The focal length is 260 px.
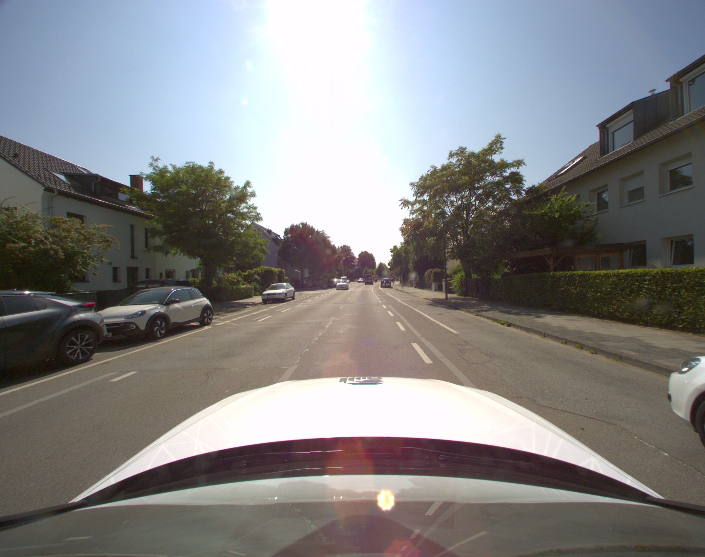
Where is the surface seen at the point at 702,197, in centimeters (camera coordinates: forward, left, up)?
(947, -1239, 281)

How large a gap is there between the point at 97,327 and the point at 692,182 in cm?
1904

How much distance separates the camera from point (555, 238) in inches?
536

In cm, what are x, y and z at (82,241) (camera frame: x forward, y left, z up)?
(1027, 1071, 138)

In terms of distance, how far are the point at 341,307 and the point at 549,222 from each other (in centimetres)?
1122

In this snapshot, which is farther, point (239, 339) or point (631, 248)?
point (631, 248)

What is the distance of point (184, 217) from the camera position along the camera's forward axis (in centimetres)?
1802

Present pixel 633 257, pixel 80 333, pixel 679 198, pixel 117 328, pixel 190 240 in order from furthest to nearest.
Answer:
pixel 190 240
pixel 633 257
pixel 679 198
pixel 117 328
pixel 80 333

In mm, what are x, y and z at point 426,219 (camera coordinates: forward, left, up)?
(18854, -4904, 4057)

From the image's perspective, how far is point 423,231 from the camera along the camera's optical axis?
1704 cm

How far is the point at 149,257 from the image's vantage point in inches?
798

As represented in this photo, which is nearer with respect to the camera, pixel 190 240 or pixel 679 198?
pixel 679 198

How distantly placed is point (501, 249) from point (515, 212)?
13.3ft

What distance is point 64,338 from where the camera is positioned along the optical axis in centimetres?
515

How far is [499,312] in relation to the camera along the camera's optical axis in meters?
10.8

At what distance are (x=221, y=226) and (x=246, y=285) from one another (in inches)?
251

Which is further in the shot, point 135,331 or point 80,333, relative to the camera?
point 135,331

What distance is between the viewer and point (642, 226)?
11506 mm

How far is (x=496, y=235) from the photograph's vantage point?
1466cm

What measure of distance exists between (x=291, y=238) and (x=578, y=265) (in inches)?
1744

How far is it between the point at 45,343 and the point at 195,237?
13.9 m

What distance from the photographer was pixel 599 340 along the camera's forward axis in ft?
18.7

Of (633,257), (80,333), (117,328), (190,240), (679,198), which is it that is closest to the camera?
(80,333)
